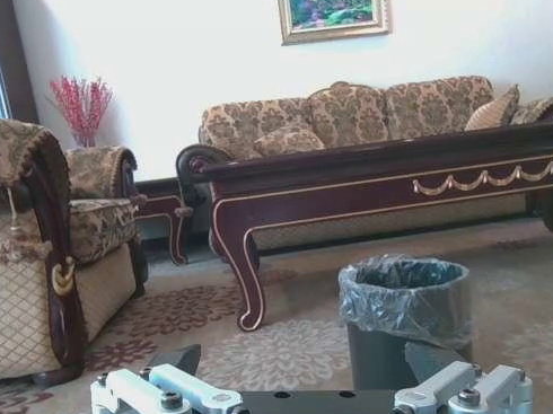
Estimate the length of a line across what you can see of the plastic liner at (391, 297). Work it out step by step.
Actual size ≈ 21.2 cm
Edge pixels: (340, 292), (470, 306)
Apparent size = √((470 - 340)² + (306 - 292)²) = 131 px
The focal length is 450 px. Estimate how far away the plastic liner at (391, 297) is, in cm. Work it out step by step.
Distance = focal length × actual size / apparent size = 450 × 21.2 / 131 = 72.8 cm
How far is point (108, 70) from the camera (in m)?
3.113
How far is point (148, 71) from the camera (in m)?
3.139
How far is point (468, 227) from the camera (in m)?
2.573
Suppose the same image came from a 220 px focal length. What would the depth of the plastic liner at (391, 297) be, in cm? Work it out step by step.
Distance = focal length × actual size / apparent size = 220 × 21.2 / 131 = 35.6 cm
